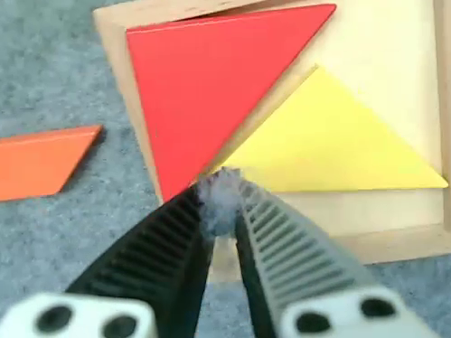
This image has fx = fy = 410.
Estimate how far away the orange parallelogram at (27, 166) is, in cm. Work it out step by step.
Physical size ≈ 2.6 cm
Edges: (23, 134), (32, 197)
Apparent size = √((32 − 23)² + (197 − 134)²) = 64 px
Depth = focal length × physical size / apparent size = 410 × 2.6 / 64 = 16.7 cm
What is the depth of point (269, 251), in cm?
9.4
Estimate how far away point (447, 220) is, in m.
0.172
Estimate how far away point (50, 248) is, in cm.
18.9
